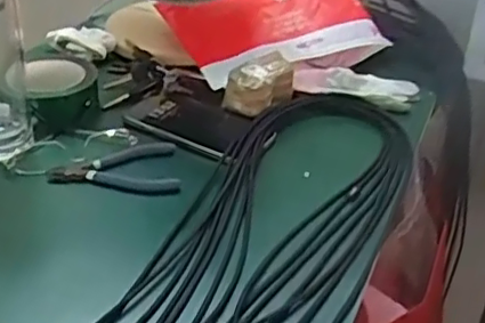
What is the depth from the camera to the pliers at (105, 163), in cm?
69.8
